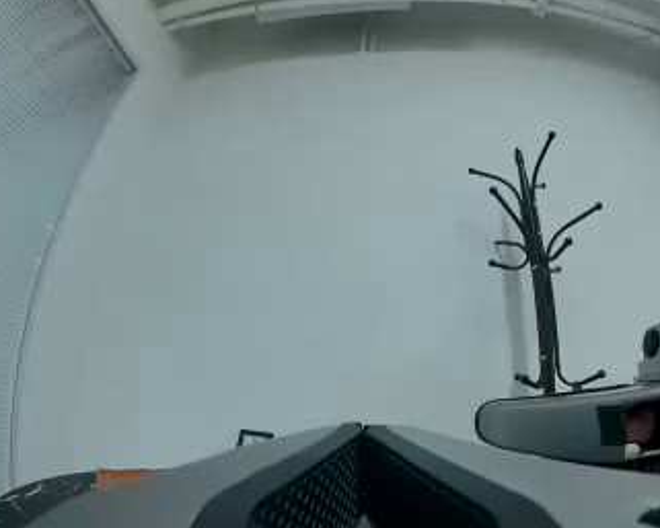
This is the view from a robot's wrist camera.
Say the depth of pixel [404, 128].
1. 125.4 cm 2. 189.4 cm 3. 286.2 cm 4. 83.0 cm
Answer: 1
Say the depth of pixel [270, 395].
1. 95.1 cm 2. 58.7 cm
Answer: 1
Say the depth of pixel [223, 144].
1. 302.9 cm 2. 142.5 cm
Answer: 2
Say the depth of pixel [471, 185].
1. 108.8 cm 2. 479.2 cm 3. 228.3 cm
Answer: 1
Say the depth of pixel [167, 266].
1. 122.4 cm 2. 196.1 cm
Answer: 1
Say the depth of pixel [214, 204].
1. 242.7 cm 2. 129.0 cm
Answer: 2
